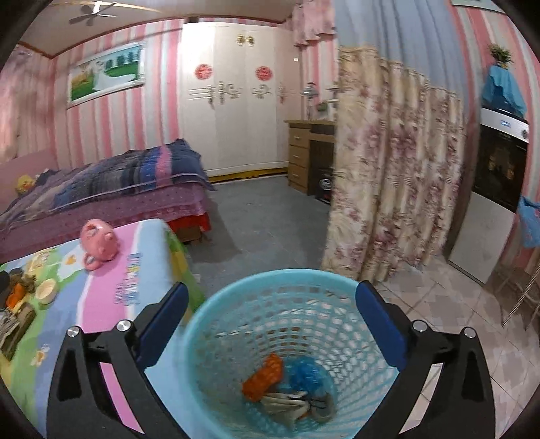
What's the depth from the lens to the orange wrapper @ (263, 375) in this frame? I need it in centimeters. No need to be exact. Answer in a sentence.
In camera coordinates, the orange wrapper @ (263, 375) has a depth of 30 centimeters.

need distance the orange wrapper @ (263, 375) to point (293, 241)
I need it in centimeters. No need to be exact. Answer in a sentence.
The distance of the orange wrapper @ (263, 375) from point (293, 241) is about 103 centimeters.

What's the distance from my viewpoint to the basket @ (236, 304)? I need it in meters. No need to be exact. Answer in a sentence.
The distance between the lens and the basket @ (236, 304) is 0.27 meters.

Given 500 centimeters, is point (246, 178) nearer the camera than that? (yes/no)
yes

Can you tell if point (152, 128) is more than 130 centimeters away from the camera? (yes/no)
yes

